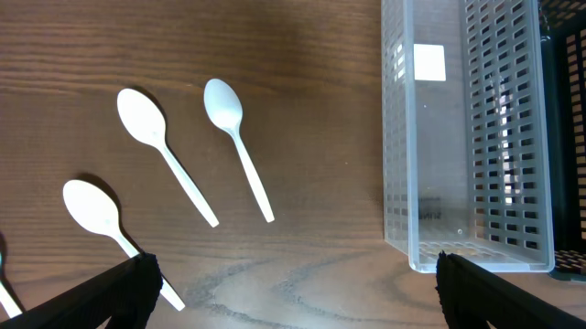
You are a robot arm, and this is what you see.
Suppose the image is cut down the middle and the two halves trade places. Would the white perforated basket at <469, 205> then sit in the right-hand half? no
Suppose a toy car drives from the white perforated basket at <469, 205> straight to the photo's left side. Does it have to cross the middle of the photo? yes
